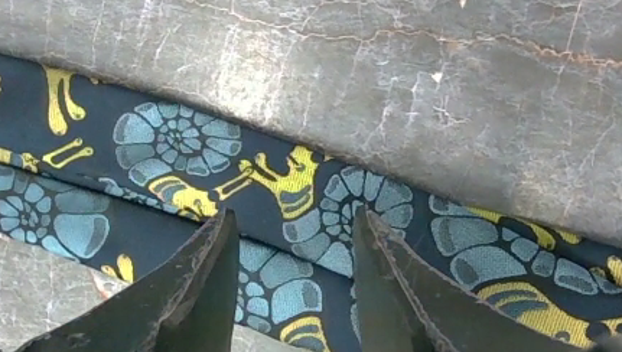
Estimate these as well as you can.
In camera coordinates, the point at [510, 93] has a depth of 18.4 centimetres.
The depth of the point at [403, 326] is 8.4 centimetres.
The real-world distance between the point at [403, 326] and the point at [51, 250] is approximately 17.0 centimetres.
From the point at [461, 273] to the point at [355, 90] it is 6.4 centimetres.
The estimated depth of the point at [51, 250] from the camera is 21.8 centimetres.
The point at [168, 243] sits 20.8 centimetres from the camera.
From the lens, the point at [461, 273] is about 18.2 centimetres away.
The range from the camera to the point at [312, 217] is 19.5 centimetres.
